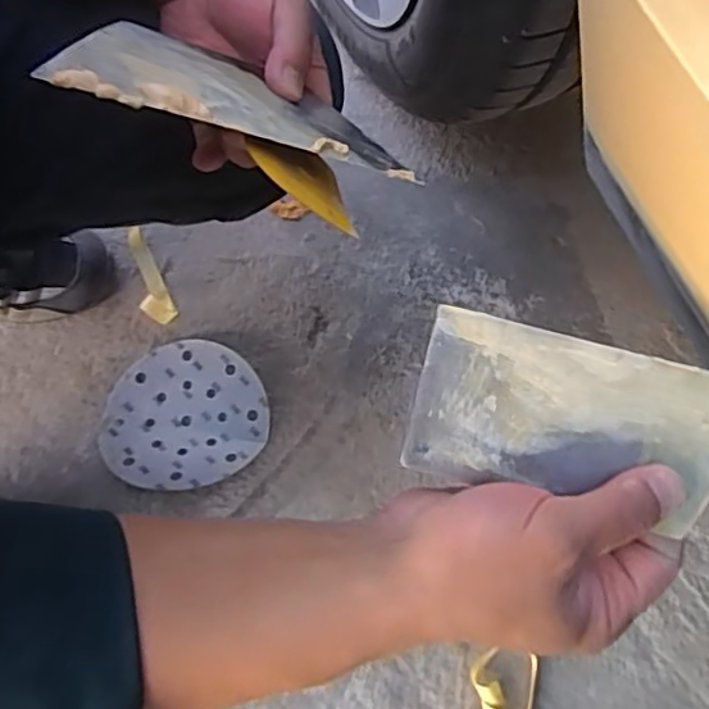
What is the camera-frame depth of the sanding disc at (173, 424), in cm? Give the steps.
Edge pixels: (102, 414), (271, 415)
Physical size parallel to the image plane ≈ 15.0 cm
Size in pixels = √((271 − 102)² + (415 − 414)²) = 169 px
Focal length ≈ 720 px
Distance = focal length × physical size / size in pixels = 720 × 15.0 / 169 = 63.9 cm
